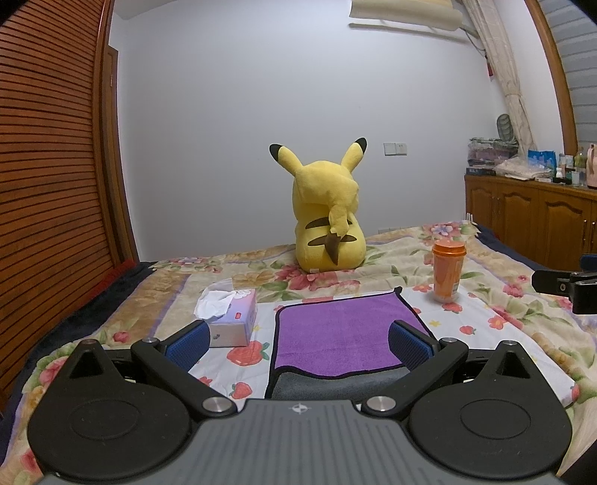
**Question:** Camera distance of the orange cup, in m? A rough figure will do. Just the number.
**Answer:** 0.56

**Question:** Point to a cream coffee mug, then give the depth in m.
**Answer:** no cream coffee mug in view

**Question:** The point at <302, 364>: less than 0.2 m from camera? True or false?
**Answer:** false

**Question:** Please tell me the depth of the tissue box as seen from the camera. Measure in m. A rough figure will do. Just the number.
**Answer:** 0.52

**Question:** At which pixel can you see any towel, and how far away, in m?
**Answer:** <343, 336>, 0.52 m

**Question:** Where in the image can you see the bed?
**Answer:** <496, 261>

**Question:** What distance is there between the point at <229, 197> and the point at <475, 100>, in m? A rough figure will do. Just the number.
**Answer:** 2.12

